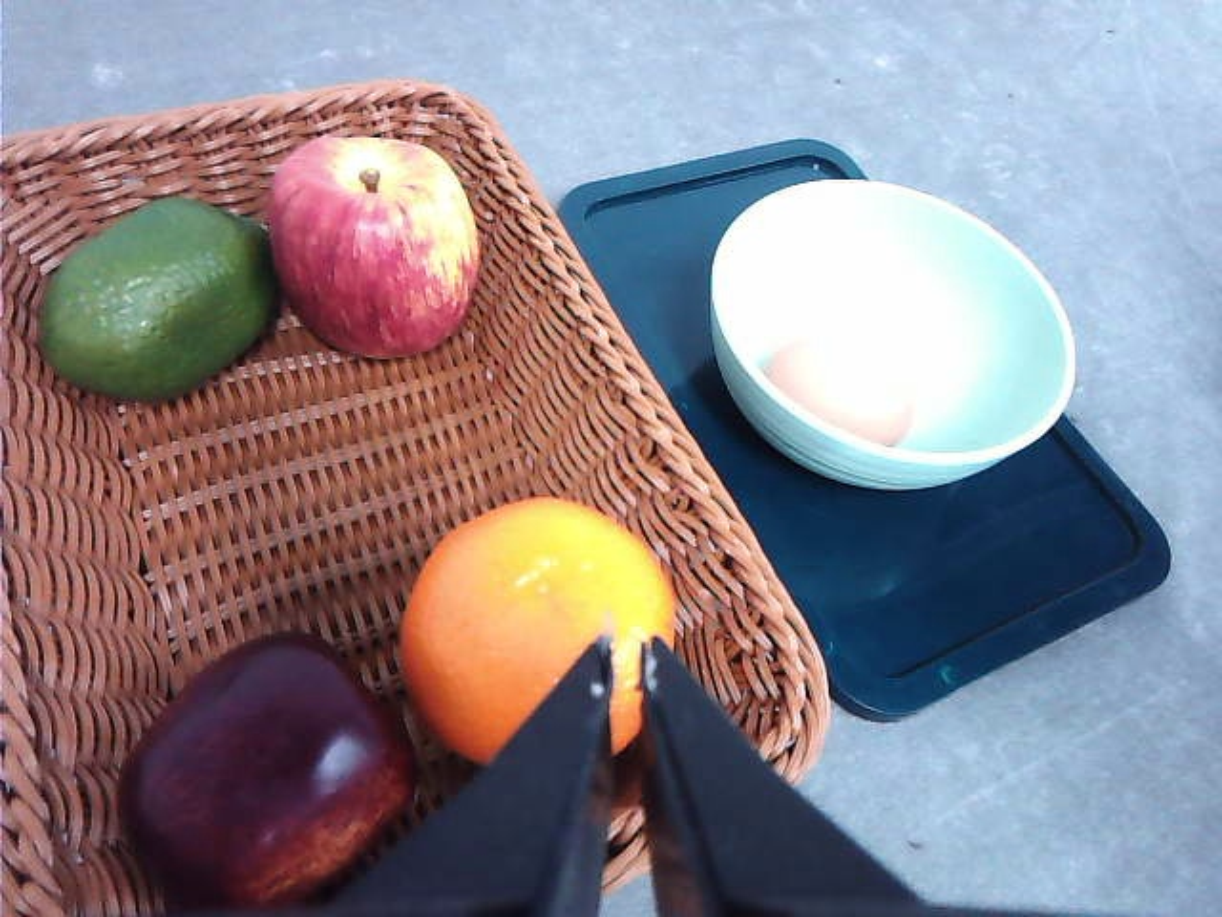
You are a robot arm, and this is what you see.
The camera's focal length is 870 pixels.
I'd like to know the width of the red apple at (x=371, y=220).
Approximately 6.7 cm

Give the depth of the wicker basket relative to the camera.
Approximately 29.9 cm

